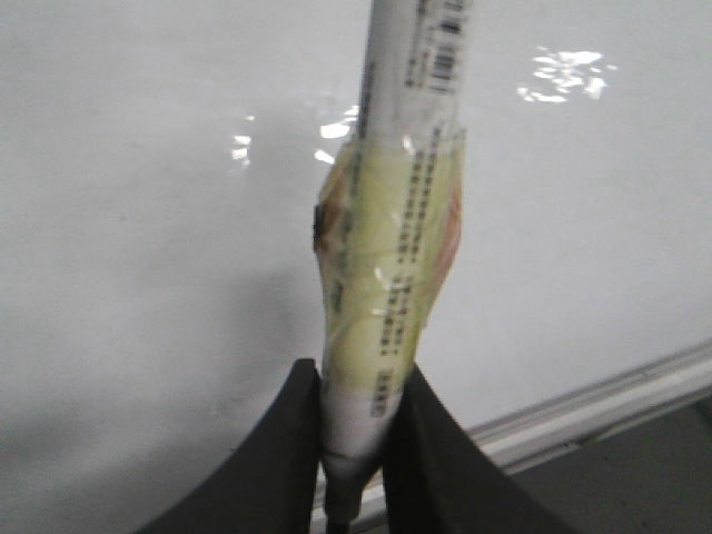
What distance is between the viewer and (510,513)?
0.217 feet

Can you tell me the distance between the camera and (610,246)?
0.681 ft

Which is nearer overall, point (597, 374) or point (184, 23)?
point (184, 23)

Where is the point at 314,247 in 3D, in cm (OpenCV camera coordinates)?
(-0.8, 0.0, 9.7)

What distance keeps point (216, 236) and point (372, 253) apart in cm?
9.8

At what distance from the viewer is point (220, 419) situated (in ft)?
0.584

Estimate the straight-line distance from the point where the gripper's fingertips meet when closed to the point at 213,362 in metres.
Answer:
0.072

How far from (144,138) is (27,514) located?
0.119 meters

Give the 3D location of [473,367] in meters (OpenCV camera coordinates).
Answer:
(0.043, 0.045, 0.202)

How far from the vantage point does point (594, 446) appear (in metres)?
0.212

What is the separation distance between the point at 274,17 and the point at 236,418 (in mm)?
126

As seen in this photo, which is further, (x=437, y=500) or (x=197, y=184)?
(x=197, y=184)

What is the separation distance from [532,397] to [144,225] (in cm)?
15.4

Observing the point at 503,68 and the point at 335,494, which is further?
the point at 503,68

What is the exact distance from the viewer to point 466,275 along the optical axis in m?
0.193

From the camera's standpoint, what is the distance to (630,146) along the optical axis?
207mm

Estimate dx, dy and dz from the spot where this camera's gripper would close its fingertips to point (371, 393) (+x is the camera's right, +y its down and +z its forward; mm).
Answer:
(3, -8, -24)

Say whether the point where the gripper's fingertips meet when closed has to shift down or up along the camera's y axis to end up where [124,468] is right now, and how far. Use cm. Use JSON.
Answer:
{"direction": "down", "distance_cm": 3.7}

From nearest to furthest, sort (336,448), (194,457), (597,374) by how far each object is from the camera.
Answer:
(336,448)
(194,457)
(597,374)

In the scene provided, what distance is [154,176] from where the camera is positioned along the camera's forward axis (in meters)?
0.166

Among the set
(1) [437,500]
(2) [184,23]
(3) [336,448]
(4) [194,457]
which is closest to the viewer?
(1) [437,500]

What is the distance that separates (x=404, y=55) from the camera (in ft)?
0.255

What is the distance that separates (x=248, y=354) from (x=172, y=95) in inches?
3.25

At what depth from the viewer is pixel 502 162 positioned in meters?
0.191

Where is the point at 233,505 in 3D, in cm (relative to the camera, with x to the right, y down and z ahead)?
(-1.5, 3.1, 6.5)

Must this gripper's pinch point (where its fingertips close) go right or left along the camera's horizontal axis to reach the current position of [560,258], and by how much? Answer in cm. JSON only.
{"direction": "right", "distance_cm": 7.5}

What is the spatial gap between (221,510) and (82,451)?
0.419 ft
